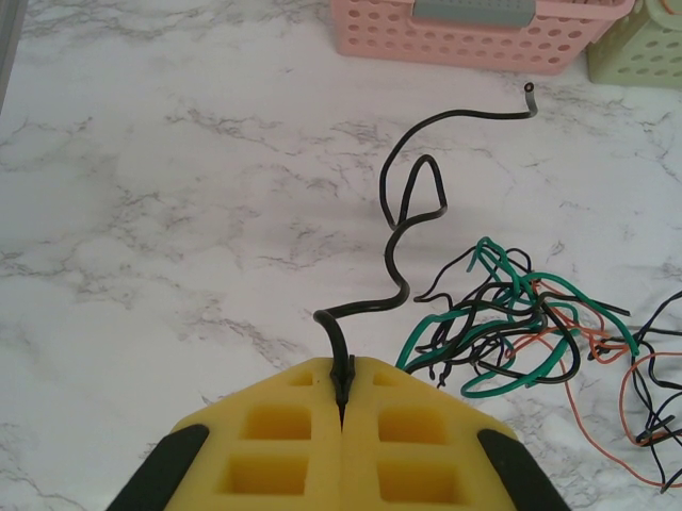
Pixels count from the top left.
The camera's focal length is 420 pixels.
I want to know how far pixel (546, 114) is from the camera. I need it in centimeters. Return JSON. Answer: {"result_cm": 35}
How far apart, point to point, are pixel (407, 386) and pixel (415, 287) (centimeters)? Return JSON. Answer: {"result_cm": 24}
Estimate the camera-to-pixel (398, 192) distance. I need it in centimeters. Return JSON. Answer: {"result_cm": 33}
